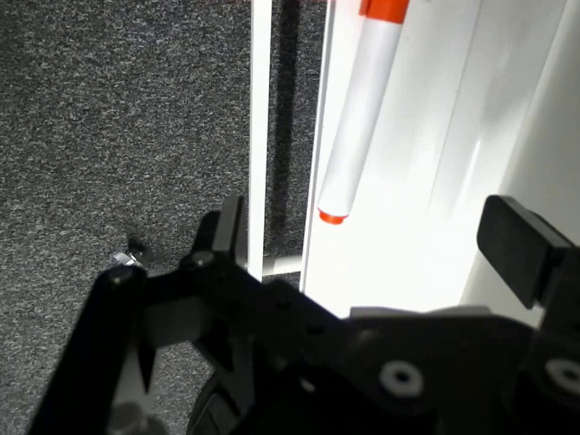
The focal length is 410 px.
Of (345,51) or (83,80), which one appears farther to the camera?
(83,80)

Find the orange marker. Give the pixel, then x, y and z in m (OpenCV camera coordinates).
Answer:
[359, 115], at (0.031, -0.046, 0.185)

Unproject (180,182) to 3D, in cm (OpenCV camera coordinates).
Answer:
(-23.4, -7.6, 88.3)

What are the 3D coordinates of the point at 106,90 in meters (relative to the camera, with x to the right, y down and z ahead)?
(-0.336, -0.232, 0.758)

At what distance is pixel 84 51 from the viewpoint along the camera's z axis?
2.355 feet

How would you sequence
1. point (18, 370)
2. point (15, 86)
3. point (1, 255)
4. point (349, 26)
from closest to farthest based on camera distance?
point (349, 26) → point (15, 86) → point (1, 255) → point (18, 370)

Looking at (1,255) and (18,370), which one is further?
(18,370)

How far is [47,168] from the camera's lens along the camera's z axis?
79.7 cm

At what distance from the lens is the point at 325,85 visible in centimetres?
18.5

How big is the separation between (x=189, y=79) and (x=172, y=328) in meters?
0.751

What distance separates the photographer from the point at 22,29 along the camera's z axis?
0.679 m

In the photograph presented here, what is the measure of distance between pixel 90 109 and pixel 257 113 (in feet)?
1.028

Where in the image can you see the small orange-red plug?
(333, 219)

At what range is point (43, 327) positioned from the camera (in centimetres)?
97.3

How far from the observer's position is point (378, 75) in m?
0.176

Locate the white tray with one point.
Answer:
(391, 259)

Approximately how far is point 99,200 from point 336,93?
0.790 metres

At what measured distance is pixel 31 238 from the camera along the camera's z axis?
0.858m

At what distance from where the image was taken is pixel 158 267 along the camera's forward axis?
0.972 metres

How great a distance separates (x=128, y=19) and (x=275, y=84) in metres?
0.285
